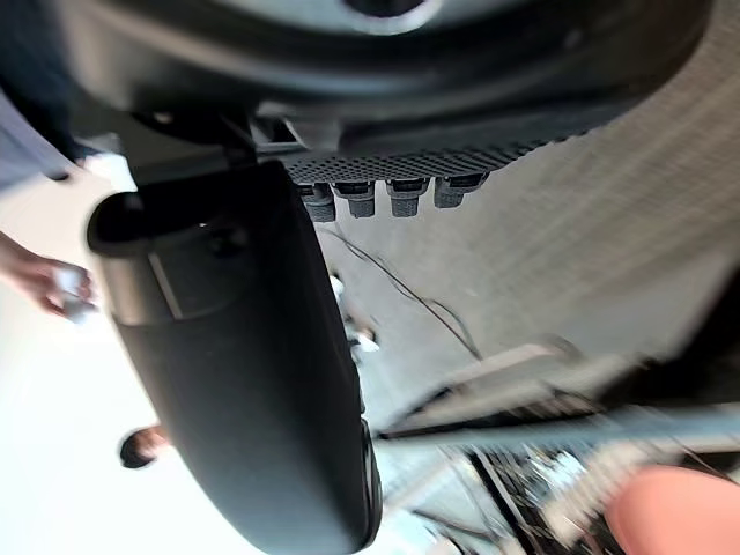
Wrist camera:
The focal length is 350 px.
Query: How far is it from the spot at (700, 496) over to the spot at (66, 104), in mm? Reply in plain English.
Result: The vector from the spot at (700, 496) to the spot at (66, 104) has a length of 472mm.
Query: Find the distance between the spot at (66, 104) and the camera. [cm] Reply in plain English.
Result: The distance between the lens and the spot at (66, 104) is 11.1cm.
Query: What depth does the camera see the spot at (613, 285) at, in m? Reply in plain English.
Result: From where the picture was taken, the spot at (613, 285) is about 0.735m away.
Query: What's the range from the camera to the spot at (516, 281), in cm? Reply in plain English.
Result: The spot at (516, 281) lies at roughly 95.3cm from the camera.
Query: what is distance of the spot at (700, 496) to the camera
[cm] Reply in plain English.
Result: From where the picture was taken, the spot at (700, 496) is about 28.4cm away.
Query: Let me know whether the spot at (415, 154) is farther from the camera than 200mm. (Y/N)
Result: N
